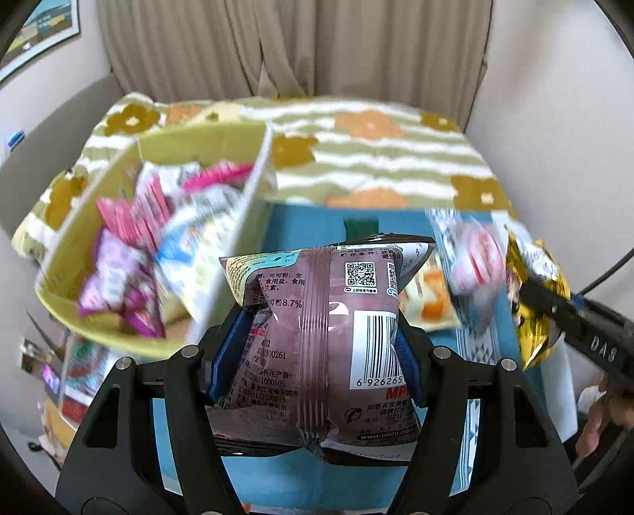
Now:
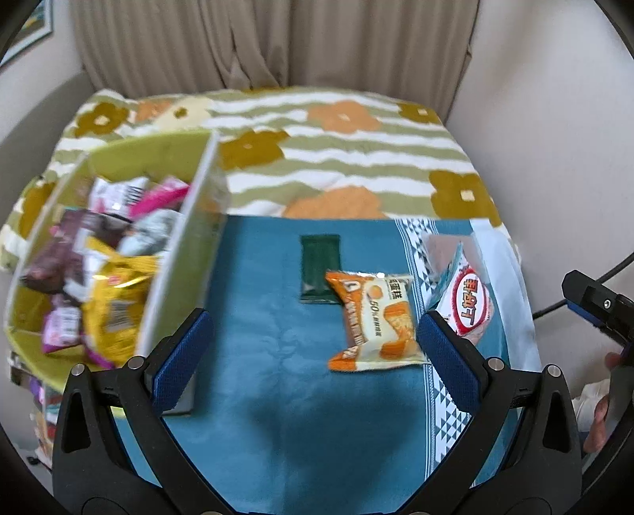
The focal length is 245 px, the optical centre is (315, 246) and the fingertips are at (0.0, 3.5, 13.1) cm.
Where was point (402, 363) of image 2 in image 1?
[440, 326]
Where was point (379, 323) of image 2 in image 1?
[420, 286]
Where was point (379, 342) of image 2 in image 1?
[421, 302]
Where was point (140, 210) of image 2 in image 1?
[196, 187]
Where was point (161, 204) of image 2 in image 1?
[218, 181]
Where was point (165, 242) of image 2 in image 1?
[225, 214]
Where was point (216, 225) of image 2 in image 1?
[268, 207]
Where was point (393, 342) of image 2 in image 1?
[432, 302]
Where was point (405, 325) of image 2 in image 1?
[442, 288]
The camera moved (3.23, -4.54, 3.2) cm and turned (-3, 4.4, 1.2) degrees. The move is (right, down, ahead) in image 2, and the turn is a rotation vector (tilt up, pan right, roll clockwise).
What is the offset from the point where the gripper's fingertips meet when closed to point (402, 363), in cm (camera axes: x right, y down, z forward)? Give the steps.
Same point in image 1: (440, 326)
Lens distortion: too large to triangulate
Estimated depth ≈ 21.8 cm
Right of the camera ≈ 8.9 cm
Down from the camera ≈ 12.0 cm
Offset = (right, down, depth) - fingertips = (8.9, 12.0, 21.8) - (0.0, 3.5, 13.1) = (8.9, 8.5, 8.7) cm
Between the fingers? no
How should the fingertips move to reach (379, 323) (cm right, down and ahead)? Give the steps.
Same point in image 1: (420, 286)
Lens distortion: small
With the camera's turn undone = (420, 286) rotated by (3, -4.4, -1.2) degrees = (398, 270)
Parallax in y = 270 - 323 = -53 px
Pixels from centre = 270 - 246 = 24 px
Depth = (focal length × move down - pixels from centre × move ahead) / parallax = (245 × (-4.54) - 24 × 3.2) / (-53) = (-1112.3 - 76.8) / (-53) = -1189.1 / (-53) = 22.4 cm
Right of the camera ≈ 6.3 cm
Down from the camera ≈ 7.6 cm
Offset = (right, down, depth) - fingertips = (6.3, 7.6, 22.4) - (0.0, 3.5, 13.1) = (6.3, 4.1, 9.3) cm
Between the fingers? no
